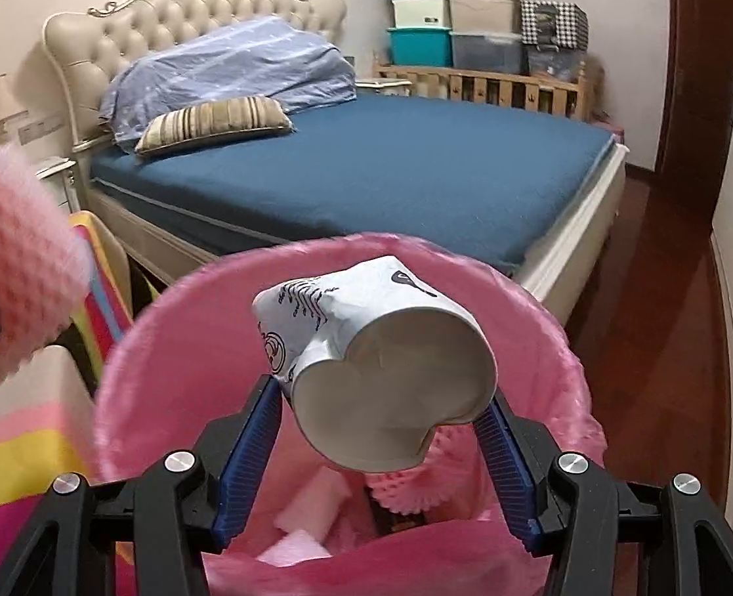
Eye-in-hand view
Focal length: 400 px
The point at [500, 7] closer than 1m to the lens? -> No
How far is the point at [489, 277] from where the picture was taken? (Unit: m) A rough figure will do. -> About 0.22m
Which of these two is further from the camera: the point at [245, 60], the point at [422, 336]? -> The point at [245, 60]
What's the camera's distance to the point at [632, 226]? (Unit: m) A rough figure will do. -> About 2.00m
